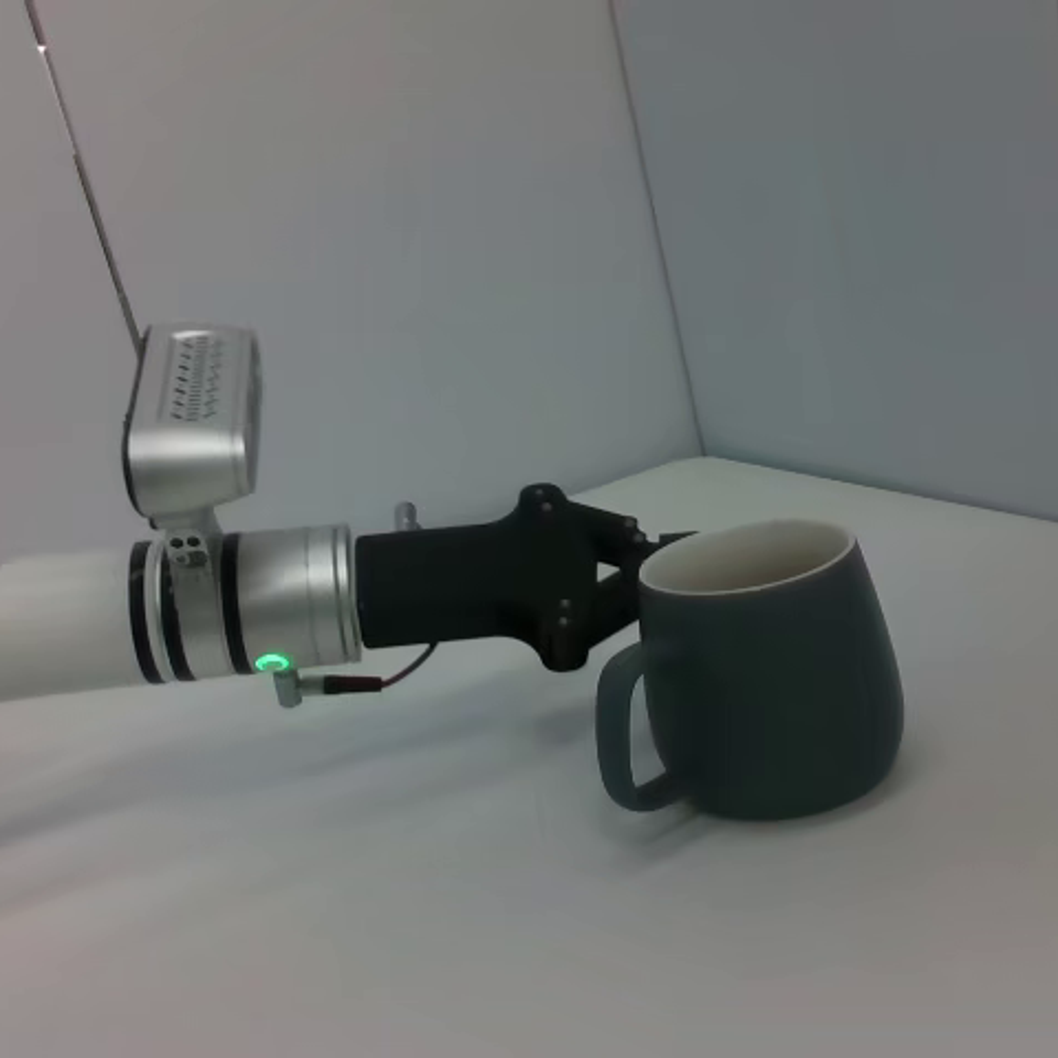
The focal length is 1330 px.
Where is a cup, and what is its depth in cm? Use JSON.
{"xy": [763, 651], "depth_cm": 45.5}
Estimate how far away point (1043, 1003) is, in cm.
35.4
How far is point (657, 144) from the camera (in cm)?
93.2
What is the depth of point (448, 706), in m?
0.64
